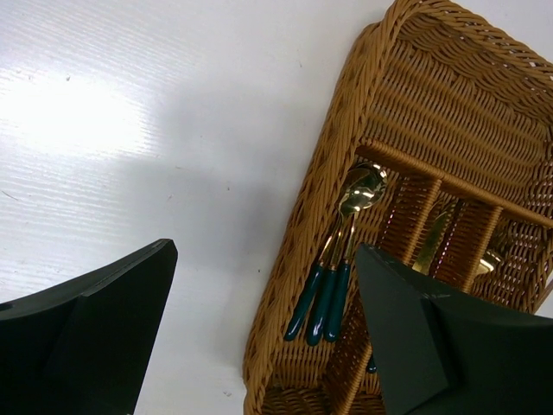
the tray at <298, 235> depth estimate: 29.7 cm
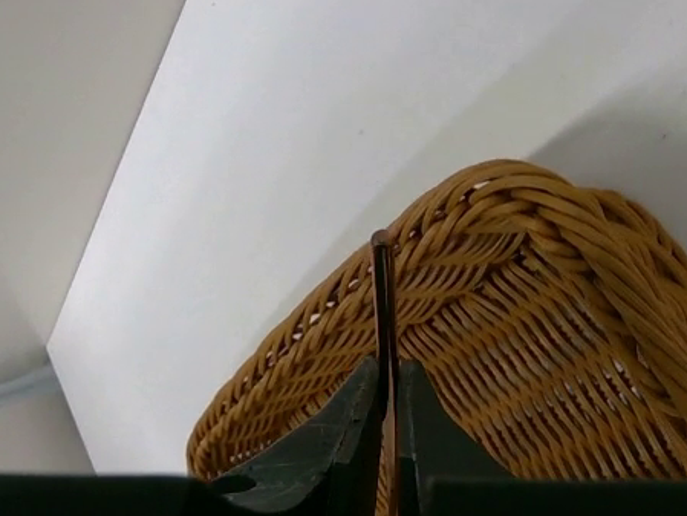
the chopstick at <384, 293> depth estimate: 13.5 cm
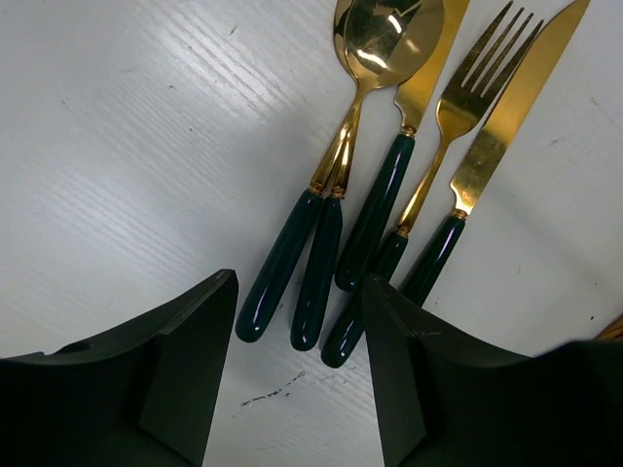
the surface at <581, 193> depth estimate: 20.0 cm
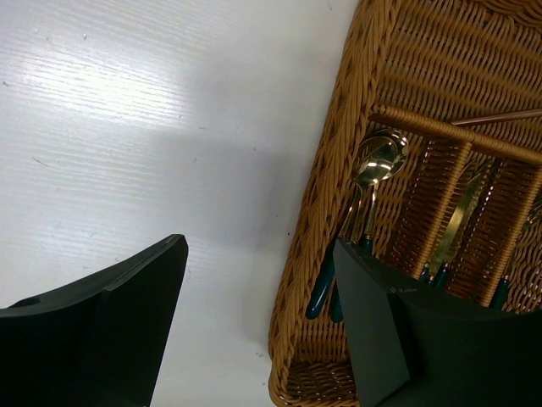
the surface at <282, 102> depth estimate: 27.6 cm
